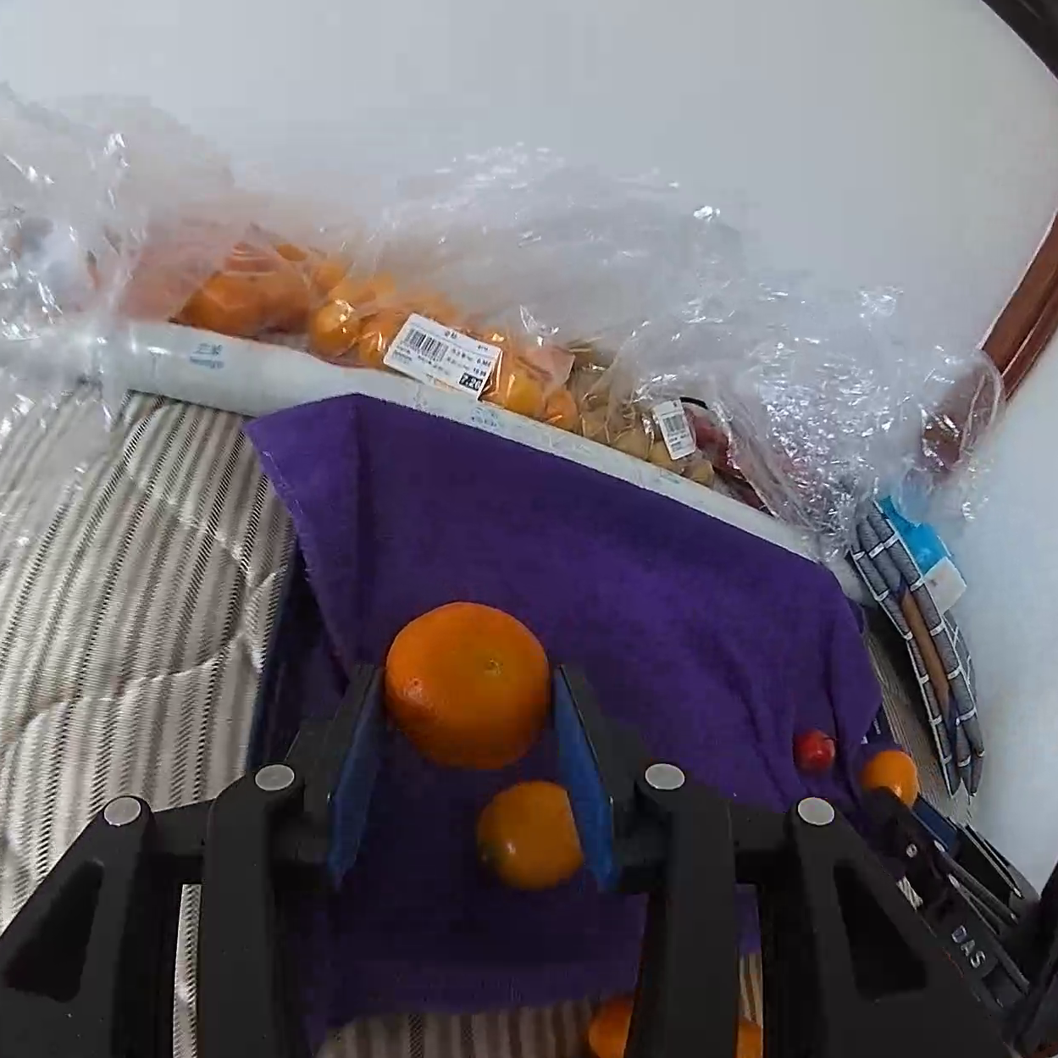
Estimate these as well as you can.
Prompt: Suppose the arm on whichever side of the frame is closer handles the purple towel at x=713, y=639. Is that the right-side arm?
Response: Yes.

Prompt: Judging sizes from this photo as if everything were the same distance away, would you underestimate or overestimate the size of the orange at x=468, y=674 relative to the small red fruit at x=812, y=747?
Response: Overestimate.

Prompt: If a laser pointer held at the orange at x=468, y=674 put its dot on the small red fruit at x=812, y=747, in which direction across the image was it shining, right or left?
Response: Right.

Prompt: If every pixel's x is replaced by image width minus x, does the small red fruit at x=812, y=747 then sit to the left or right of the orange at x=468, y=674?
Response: Left.

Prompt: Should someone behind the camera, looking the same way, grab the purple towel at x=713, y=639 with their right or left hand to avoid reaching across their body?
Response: Right.

